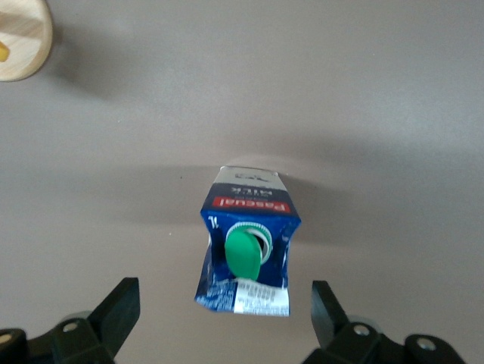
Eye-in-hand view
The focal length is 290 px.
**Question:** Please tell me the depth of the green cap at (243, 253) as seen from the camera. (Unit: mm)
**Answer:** Around 187 millimeters.

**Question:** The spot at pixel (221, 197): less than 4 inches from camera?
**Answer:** No.

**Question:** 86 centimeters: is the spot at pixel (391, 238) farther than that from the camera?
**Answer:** No.

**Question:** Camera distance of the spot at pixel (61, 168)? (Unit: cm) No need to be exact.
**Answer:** Around 39 centimeters.

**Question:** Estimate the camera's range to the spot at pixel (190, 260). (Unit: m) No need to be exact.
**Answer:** Around 0.42 meters.

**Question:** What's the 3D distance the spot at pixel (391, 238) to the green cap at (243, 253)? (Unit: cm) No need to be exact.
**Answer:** Around 30 centimeters.

